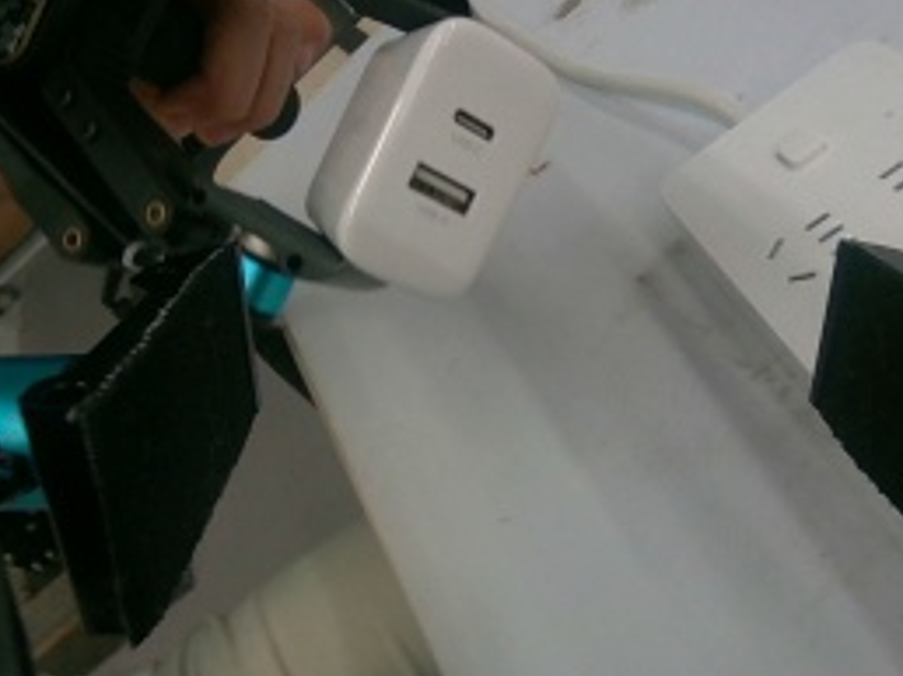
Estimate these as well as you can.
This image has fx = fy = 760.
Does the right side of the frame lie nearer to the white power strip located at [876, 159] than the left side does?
yes
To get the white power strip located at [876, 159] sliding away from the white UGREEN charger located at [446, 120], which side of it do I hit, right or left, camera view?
left
